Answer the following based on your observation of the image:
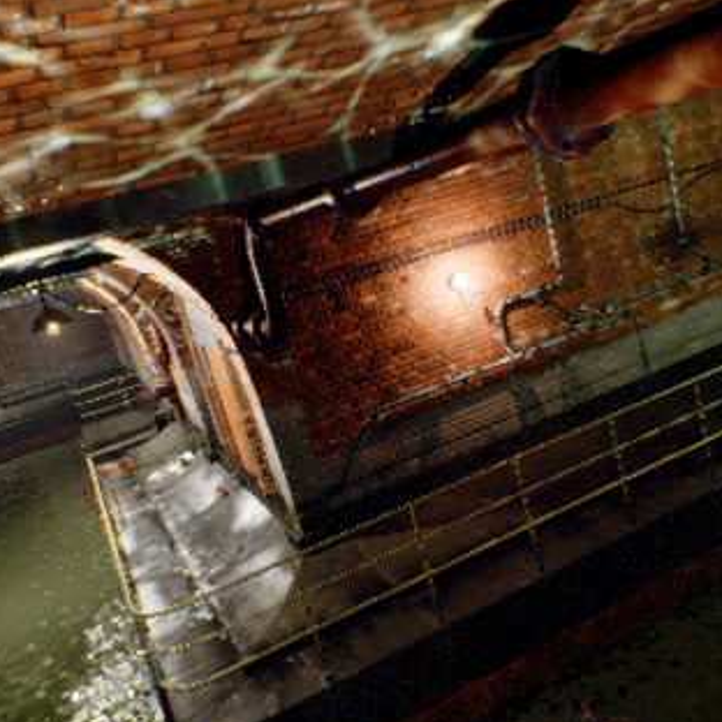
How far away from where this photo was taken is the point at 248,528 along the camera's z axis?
34.4 ft

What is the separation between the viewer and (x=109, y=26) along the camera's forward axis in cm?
205

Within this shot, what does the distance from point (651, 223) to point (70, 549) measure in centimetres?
2484

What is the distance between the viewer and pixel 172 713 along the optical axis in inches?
278

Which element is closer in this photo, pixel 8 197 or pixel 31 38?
pixel 31 38

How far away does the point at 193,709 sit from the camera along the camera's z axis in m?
7.04

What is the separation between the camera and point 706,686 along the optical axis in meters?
8.85

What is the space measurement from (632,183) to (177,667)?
8.73 m

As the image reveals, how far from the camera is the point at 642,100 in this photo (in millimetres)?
2329

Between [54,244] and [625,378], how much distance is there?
9.27 metres

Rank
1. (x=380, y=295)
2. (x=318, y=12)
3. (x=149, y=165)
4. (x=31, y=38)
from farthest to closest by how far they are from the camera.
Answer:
(x=380, y=295) → (x=149, y=165) → (x=318, y=12) → (x=31, y=38)

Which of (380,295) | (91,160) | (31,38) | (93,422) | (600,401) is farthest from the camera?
(93,422)

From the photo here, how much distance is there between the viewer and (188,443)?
1591 centimetres

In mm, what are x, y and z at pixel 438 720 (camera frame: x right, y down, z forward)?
(781, 3656, 7396)

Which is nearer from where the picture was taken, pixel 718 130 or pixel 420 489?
pixel 420 489

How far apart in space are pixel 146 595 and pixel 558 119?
9019 mm

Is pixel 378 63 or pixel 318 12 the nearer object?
pixel 318 12

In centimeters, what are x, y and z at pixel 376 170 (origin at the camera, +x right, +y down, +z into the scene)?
(8, -103, 407)

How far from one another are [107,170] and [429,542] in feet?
22.0

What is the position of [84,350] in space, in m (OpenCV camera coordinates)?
(-11.77, -0.40, 31.44)

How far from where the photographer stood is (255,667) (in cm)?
743

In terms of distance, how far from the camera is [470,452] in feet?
32.3

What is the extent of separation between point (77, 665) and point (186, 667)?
13488 mm
